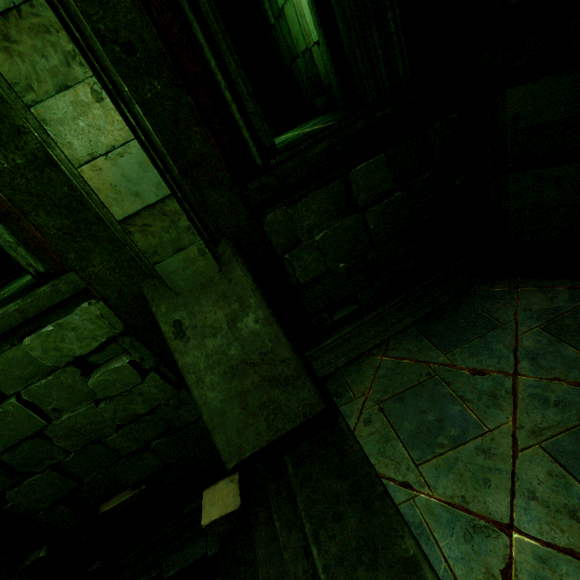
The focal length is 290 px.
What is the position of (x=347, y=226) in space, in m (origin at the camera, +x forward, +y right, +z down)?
(3.14, 0.62, -0.69)

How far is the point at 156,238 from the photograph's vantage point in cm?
238

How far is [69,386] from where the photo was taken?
9.60 ft

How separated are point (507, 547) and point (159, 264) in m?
3.11

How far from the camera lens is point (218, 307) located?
2.57 m

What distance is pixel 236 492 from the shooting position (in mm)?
3127

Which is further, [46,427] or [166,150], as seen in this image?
[46,427]

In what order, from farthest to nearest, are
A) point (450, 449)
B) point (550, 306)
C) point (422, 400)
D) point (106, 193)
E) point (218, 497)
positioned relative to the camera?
point (218, 497) → point (550, 306) → point (422, 400) → point (450, 449) → point (106, 193)

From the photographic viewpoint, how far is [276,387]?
2.40 metres

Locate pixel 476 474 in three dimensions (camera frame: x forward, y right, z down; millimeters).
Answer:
(2111, 1356, 1343)

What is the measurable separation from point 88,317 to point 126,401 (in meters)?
1.03

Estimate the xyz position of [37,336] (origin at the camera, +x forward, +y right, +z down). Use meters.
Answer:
(2.64, -2.30, 0.43)

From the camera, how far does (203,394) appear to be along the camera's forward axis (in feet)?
7.93

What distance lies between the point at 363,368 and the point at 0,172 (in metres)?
3.60

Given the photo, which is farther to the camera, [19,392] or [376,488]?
[19,392]

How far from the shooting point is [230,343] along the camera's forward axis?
2.50 metres

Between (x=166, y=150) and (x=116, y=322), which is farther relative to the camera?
(x=116, y=322)

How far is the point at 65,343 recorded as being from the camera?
8.97ft

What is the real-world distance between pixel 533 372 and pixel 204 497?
354cm

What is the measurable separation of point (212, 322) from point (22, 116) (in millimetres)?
1952

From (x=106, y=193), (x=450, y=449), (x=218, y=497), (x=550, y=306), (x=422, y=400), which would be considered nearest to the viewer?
(x=106, y=193)

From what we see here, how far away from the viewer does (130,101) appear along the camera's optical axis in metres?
2.13

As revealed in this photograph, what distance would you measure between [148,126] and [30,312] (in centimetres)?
191
